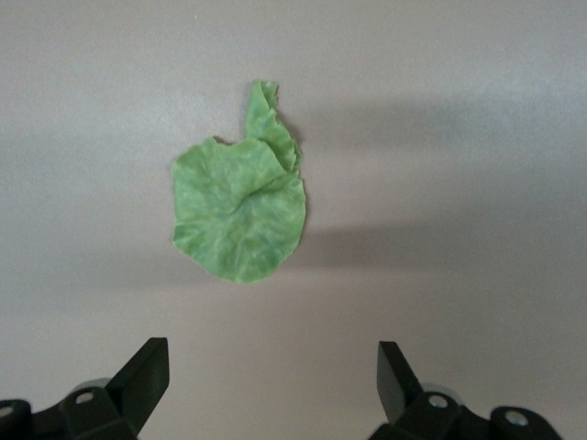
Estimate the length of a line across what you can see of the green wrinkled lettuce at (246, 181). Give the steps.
Actual span ≈ 9.6 cm
Edges: (174, 183), (301, 180)
Apparent span = sqrt((301 - 174)^2 + (183 - 180)^2) = 127 px
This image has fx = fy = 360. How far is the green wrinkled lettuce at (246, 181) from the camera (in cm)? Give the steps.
Depth = focal length * actual span / apparent span = 360 * 9.6 / 127 = 27.2 cm
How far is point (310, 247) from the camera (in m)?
0.285
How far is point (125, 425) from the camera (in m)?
0.087
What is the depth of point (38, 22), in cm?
24.5
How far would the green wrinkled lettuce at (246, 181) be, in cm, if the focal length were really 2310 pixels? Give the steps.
Depth = focal length * actual span / apparent span = 2310 * 9.6 / 127 = 174.6 cm
